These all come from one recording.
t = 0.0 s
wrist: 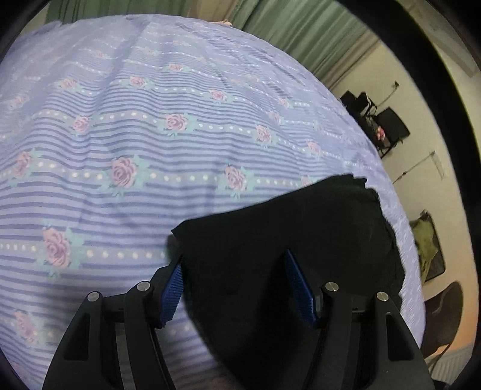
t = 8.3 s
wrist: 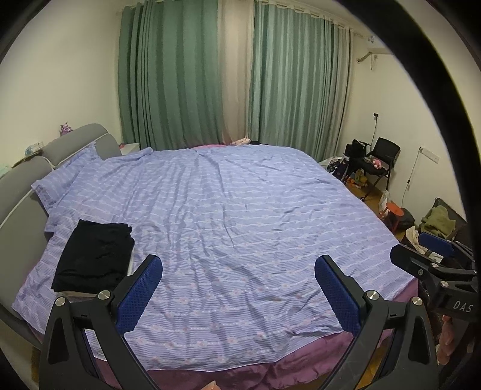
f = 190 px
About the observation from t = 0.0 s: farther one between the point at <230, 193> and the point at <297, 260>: point at <230, 193>
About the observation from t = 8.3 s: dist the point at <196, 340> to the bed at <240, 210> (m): 0.591
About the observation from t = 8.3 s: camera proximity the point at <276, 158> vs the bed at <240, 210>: bed at <240, 210>
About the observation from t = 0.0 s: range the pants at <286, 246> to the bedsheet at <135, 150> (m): 0.123
